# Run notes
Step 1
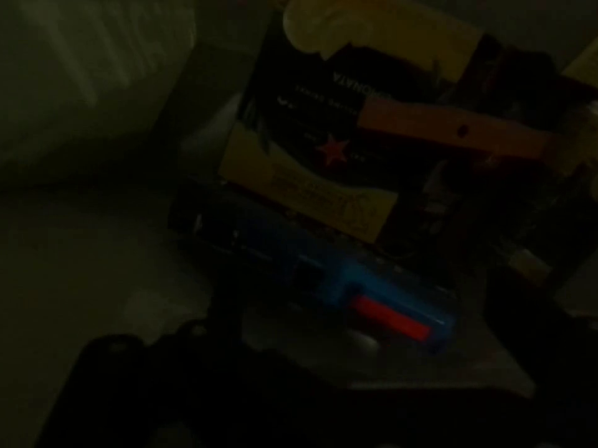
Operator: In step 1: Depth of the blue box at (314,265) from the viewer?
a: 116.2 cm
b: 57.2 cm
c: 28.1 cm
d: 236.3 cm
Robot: c
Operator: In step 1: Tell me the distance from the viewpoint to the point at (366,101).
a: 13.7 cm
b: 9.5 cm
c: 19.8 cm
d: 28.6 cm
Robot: d
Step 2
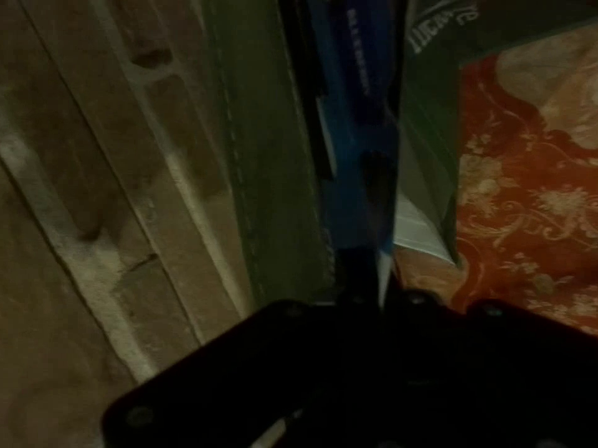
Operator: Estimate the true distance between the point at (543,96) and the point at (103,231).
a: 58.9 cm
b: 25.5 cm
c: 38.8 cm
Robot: a
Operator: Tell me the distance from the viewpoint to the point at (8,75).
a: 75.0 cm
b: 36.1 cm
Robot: b
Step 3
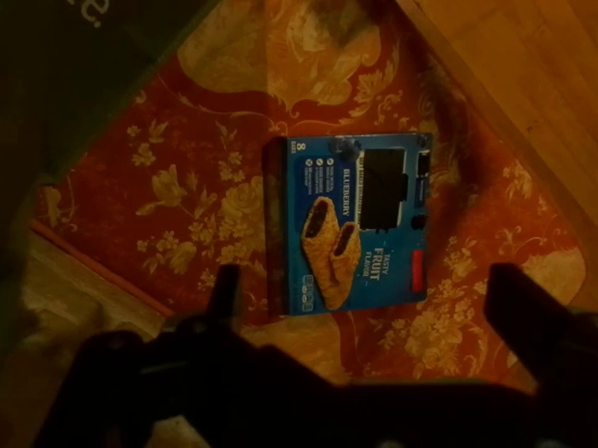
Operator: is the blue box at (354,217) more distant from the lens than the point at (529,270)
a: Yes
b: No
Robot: b
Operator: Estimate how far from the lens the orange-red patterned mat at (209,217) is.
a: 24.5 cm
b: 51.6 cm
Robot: b
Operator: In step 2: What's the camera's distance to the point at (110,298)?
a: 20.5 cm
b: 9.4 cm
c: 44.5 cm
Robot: c
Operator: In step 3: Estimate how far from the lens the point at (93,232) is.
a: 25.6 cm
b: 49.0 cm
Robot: b
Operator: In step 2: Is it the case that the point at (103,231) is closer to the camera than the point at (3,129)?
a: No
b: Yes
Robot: a
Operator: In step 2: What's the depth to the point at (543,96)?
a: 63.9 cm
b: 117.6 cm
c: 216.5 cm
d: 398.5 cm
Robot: a
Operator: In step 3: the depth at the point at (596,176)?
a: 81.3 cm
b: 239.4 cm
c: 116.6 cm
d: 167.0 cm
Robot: c
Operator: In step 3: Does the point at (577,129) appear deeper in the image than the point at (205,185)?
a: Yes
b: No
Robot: a
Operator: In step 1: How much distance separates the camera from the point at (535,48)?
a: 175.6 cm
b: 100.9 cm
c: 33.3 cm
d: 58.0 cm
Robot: c
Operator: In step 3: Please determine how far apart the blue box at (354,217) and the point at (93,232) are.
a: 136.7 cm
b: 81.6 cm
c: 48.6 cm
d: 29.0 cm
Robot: d
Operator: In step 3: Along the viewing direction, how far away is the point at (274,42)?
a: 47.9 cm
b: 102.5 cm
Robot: a
